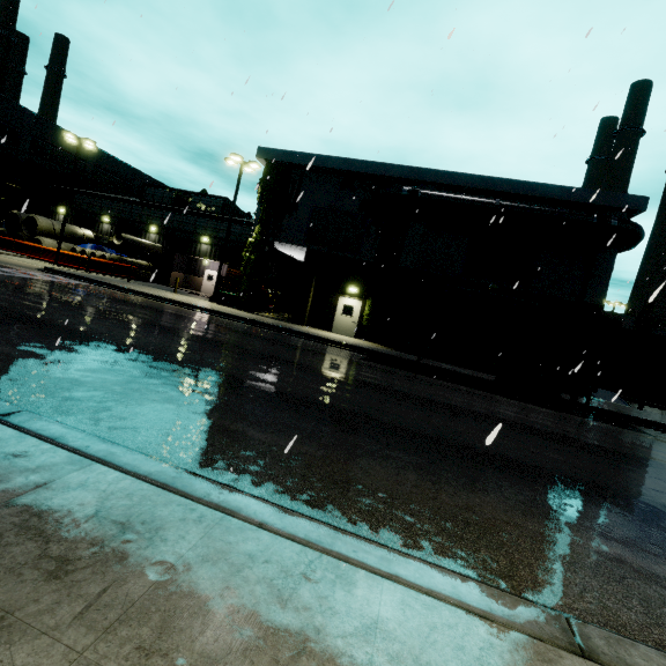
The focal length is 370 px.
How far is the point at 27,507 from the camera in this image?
8.13 ft

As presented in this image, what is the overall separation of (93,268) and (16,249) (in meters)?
6.81

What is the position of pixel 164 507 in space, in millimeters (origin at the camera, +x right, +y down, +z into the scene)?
(-1271, 1305, 2819)

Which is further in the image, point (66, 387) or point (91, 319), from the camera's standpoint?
point (91, 319)

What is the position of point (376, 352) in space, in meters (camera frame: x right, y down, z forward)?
(2.11, 0.90, 18.28)

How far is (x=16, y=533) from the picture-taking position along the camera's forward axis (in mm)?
2245

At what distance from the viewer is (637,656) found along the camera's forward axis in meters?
2.46

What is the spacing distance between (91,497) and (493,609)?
2.91m

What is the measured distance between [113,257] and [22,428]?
112ft

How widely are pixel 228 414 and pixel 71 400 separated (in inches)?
82.3

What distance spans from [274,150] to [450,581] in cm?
2488

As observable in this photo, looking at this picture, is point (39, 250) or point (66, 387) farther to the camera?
point (39, 250)

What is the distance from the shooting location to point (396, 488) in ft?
15.2

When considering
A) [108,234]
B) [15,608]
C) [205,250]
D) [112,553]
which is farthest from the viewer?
[108,234]

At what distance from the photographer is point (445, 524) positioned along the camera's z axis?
4.08 meters

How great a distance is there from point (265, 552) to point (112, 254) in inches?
1432

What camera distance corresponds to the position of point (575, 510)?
529 cm

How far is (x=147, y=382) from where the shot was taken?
6424 millimetres

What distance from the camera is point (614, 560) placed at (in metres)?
4.19

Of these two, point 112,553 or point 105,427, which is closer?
point 112,553

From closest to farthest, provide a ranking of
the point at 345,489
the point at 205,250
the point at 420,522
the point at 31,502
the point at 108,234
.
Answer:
the point at 31,502 → the point at 420,522 → the point at 345,489 → the point at 205,250 → the point at 108,234

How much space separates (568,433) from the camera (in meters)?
10.6

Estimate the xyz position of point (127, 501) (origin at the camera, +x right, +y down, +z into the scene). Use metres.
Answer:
(-1.53, 1.25, 2.78)
